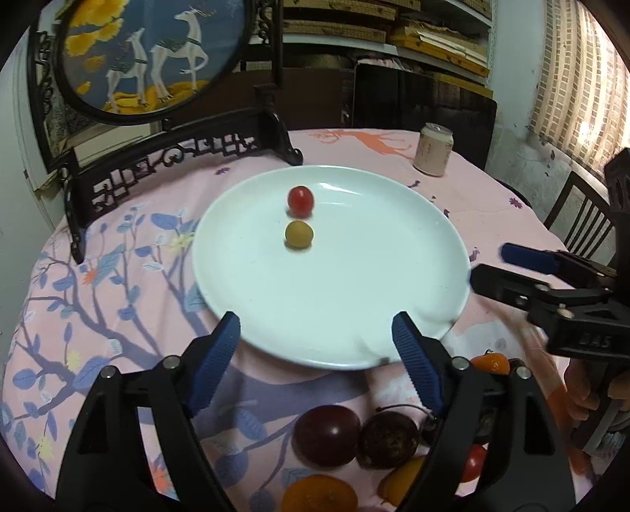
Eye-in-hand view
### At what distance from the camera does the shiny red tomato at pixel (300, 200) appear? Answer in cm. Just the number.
25.3

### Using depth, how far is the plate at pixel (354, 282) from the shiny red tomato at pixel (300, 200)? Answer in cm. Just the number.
10.5

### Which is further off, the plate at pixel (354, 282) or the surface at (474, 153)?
surface at (474, 153)

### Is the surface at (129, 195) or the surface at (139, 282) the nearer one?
surface at (139, 282)

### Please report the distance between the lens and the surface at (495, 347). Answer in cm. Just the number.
16.2

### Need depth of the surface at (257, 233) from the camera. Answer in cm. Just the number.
24.2

